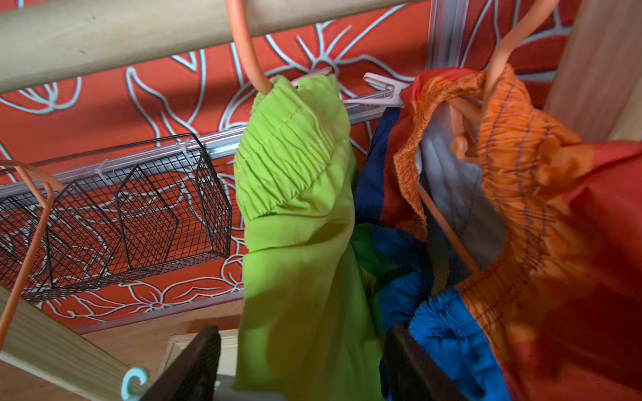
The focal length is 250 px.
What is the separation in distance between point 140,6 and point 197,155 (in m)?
0.33

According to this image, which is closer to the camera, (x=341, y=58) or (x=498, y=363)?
(x=498, y=363)

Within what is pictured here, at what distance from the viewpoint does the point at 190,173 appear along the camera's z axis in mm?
443

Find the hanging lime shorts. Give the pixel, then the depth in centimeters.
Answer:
[302,208], 13.0 centimeters

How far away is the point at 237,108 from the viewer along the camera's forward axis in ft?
1.27

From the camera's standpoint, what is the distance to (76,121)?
0.35 m

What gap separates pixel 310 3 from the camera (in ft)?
0.32

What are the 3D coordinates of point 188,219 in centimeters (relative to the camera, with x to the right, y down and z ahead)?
(-28.0, 3.6, 50.6)

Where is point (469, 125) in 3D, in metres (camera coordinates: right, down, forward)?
(0.091, -0.043, 0.160)

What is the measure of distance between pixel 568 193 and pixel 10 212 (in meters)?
0.73

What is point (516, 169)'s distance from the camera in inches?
4.98

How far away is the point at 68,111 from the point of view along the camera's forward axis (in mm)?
344

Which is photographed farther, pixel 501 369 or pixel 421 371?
pixel 501 369

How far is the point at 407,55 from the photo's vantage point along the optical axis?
0.39 metres

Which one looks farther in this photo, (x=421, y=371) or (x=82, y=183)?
(x=82, y=183)

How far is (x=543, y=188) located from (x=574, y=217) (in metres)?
0.01

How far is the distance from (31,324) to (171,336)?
14.38 inches

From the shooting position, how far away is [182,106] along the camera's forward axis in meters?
0.37
